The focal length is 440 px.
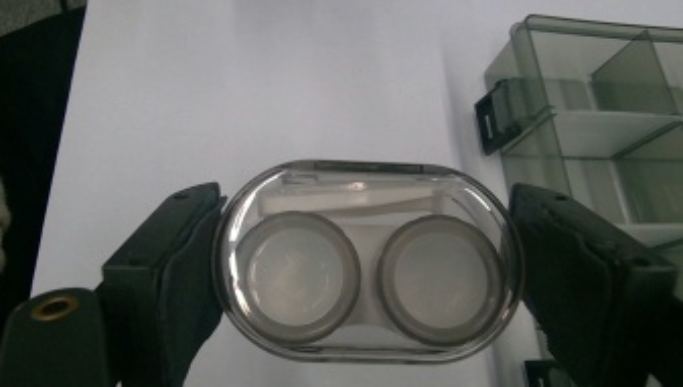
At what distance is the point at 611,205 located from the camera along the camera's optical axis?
21.8 centimetres

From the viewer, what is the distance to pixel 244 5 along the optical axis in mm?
218

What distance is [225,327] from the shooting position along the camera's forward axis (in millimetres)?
167

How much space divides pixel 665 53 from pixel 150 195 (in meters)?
0.251

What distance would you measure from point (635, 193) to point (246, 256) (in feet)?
0.686

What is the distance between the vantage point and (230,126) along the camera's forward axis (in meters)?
0.195

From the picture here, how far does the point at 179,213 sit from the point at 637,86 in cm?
22.2

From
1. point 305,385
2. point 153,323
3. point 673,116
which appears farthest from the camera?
point 673,116

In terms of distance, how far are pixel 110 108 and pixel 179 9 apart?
6.2 centimetres

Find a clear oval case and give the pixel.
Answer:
[367,260]

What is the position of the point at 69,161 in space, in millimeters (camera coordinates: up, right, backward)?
(13, -111, -176)

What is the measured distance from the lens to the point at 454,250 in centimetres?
8.3

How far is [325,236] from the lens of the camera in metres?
0.081

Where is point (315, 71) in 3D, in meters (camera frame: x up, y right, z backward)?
(0.059, -0.013, -0.213)

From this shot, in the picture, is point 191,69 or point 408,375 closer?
point 408,375

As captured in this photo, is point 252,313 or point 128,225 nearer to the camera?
point 252,313

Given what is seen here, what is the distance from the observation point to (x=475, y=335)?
81 millimetres

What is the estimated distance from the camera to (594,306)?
7.1 cm
